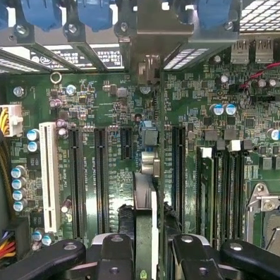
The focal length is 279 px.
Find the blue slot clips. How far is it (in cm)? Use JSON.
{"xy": [95, 10], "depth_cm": 9.6}
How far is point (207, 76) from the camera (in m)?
0.217
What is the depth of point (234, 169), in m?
0.222
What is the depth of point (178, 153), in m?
0.220
